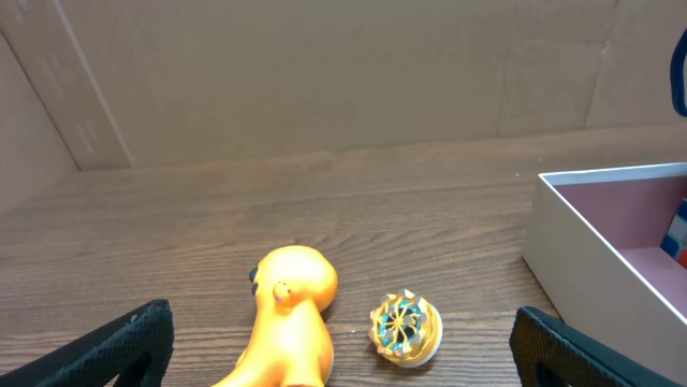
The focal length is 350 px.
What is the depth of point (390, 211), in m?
0.433
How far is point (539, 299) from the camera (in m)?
0.295
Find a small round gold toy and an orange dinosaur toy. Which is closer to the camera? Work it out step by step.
Small round gold toy: pixel (406, 331), depth: about 24.6 cm
Orange dinosaur toy: pixel (287, 356), depth: about 20.3 cm
Depths: 20.3 < 24.6
Answer: orange dinosaur toy
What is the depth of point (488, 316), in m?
0.285
